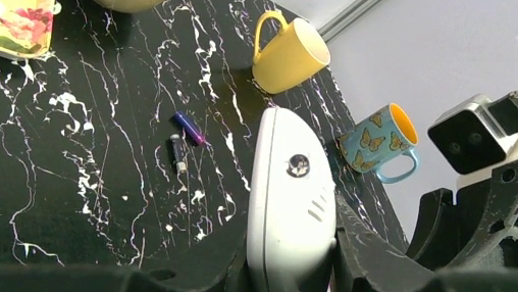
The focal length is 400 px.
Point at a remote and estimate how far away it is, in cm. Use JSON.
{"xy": [292, 200], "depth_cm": 8.8}
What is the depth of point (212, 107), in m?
0.505
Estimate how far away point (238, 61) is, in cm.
60.1
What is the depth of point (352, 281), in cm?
7.6
